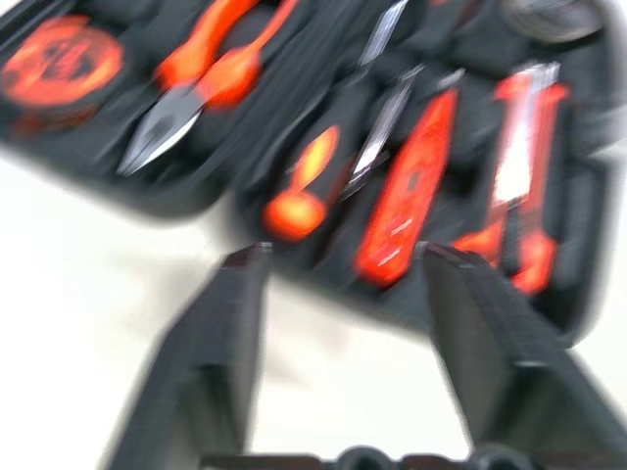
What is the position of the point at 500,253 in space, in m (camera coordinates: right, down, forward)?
(0.073, 0.007, 0.151)

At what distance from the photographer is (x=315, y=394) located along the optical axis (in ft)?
0.43

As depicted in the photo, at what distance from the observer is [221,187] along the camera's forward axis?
0.16 m

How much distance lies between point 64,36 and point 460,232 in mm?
199

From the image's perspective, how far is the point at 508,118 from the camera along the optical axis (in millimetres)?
183

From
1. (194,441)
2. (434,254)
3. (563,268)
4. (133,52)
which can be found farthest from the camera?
(133,52)

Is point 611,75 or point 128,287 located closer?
point 128,287

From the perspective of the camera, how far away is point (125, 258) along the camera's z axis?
0.15m

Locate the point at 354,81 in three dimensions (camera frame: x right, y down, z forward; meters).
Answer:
(0.020, -0.074, 0.185)

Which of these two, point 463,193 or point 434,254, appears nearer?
point 434,254

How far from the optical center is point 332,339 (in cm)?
14.3

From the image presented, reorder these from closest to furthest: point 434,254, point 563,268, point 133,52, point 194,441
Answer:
point 194,441 → point 434,254 → point 563,268 → point 133,52

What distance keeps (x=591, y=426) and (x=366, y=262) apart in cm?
8.9

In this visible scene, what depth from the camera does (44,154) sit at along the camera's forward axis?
151 mm

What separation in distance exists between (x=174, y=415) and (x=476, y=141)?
0.16 metres

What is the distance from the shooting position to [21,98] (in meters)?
0.16

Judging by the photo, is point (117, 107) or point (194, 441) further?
point (117, 107)

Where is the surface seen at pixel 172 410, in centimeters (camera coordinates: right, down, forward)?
(-2.2, 2.8, 6.1)

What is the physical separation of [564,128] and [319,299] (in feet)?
0.47

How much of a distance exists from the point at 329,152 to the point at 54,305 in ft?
0.40

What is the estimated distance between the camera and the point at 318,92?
0.18m

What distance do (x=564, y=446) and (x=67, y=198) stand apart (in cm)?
18.5

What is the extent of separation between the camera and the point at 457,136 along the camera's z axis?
6.89 inches
